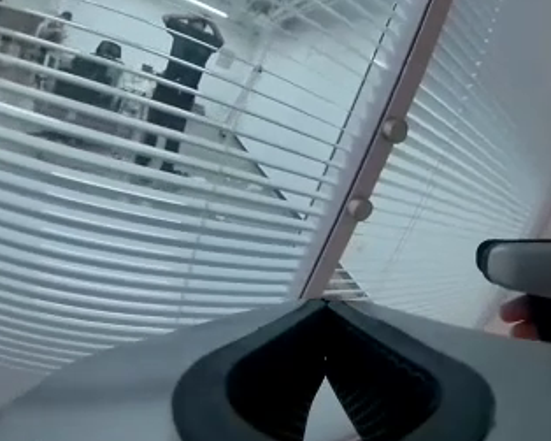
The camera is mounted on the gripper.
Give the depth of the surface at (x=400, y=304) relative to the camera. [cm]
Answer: About 43.0 cm
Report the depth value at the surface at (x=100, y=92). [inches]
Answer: About 5.9 in
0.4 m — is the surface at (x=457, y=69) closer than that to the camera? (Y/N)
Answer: Y
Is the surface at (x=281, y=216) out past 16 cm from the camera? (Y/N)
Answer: Y
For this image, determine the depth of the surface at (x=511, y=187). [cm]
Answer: About 39.5 cm
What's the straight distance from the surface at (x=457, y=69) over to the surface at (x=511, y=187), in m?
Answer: About 0.334 m
